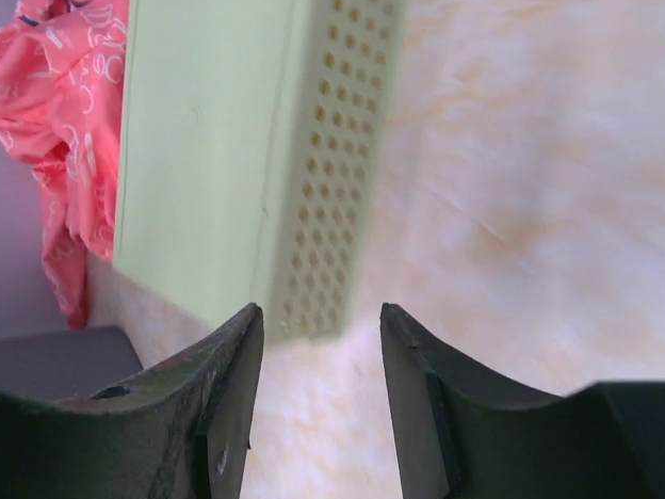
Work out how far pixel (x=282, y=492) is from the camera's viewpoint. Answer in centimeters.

37.1

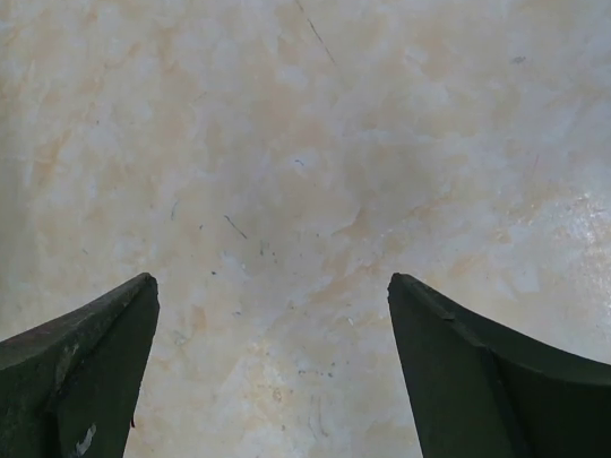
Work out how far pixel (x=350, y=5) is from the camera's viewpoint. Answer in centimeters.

27.7

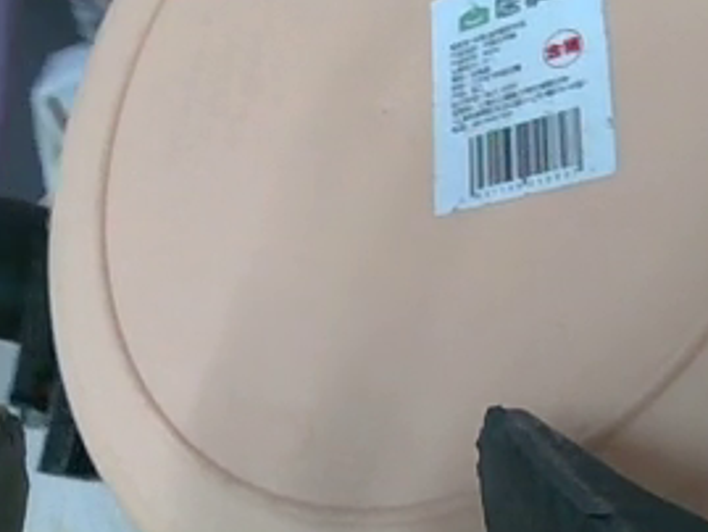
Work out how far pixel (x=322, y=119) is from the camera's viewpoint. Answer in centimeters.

19.6

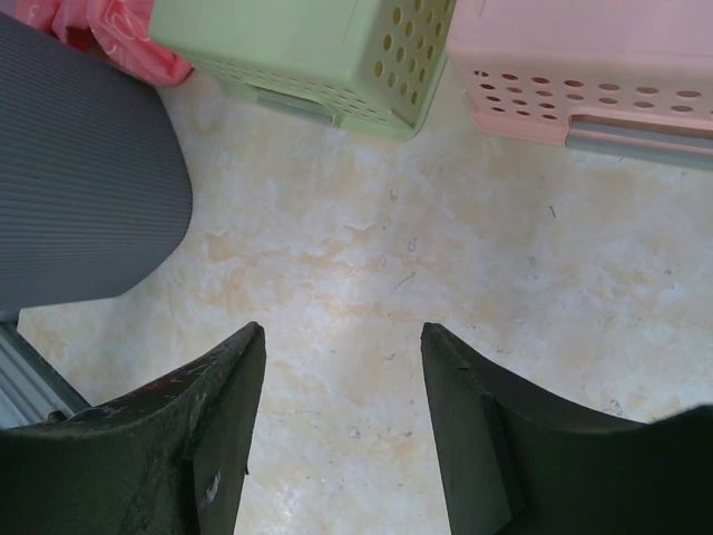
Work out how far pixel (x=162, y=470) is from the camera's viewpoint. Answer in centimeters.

6.6

